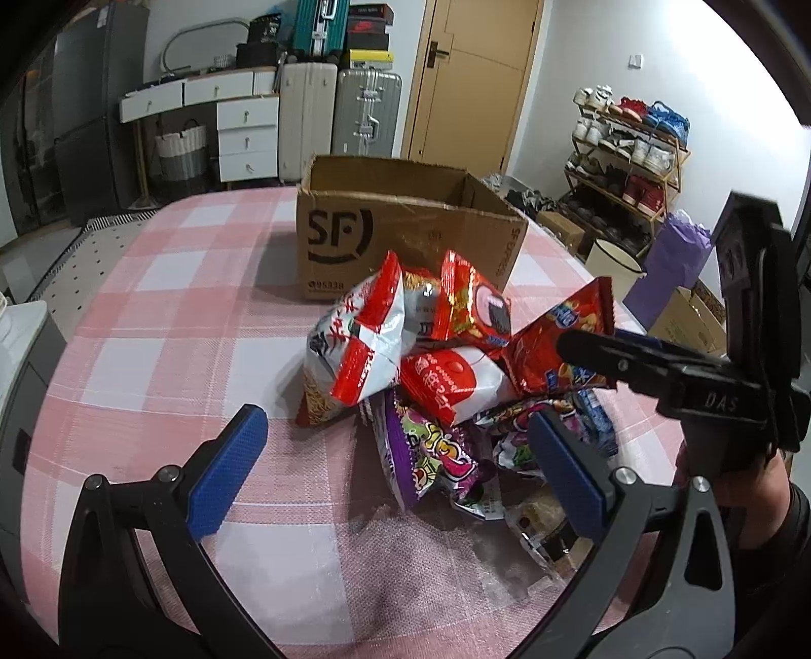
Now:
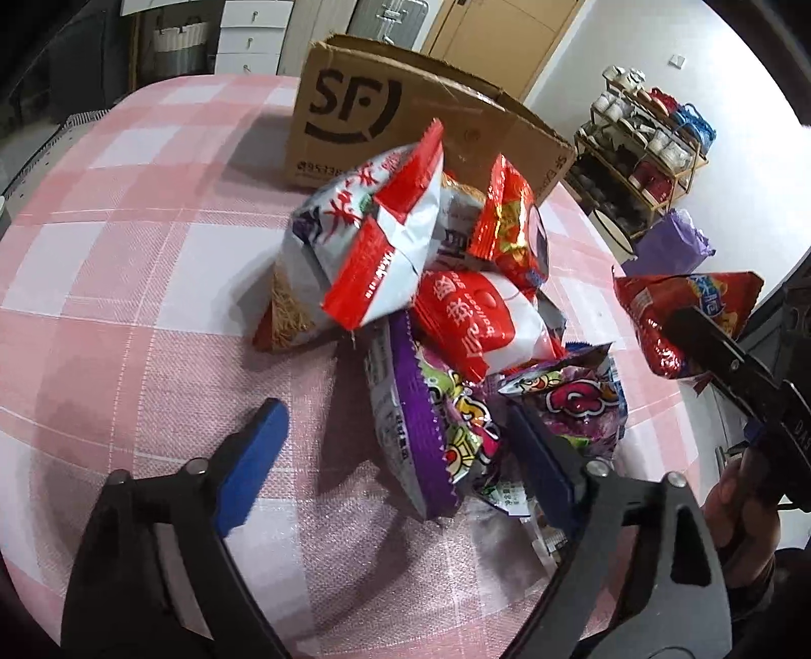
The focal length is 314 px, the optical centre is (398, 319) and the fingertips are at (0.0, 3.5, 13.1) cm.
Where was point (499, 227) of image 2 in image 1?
[452, 313]
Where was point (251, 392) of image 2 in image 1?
[298, 455]
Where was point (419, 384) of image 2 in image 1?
[401, 434]
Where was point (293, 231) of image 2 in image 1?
[310, 347]
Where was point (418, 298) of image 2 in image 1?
[402, 377]
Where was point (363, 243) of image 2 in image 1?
[351, 352]
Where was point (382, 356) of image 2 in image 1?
[381, 419]
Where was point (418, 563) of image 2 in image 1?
[428, 567]
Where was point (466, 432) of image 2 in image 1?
[429, 458]
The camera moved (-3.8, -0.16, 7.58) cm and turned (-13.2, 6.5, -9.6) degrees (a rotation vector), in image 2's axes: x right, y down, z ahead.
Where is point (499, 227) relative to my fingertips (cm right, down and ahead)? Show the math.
Same point in image 1: (452, 313)
Lens distortion: too large to triangulate
Depth by eye ≈ 16.8 cm
Right of the camera ≈ 5.8 cm
Down from the camera ≈ -5.3 cm
Offset = (right, down, depth) - fingertips = (5.8, -5.3, 16.8) - (0.0, 3.5, 13.1) = (5.8, -8.8, 3.7) cm
Would closing now pinch that exact spot? no
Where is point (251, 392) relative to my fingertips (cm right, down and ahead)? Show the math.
Same point in image 1: (298, 455)
Lens distortion: too large to triangulate
Depth by eye ≈ 16.2 cm
Right of the camera ≈ -8.4 cm
Down from the camera ≈ 4.2 cm
Offset = (right, down, depth) - fingertips = (-8.4, 4.2, 16.2) - (0.0, 3.5, 13.1) = (-8.4, 0.7, 3.1) cm
Would closing now pinch that exact spot? no
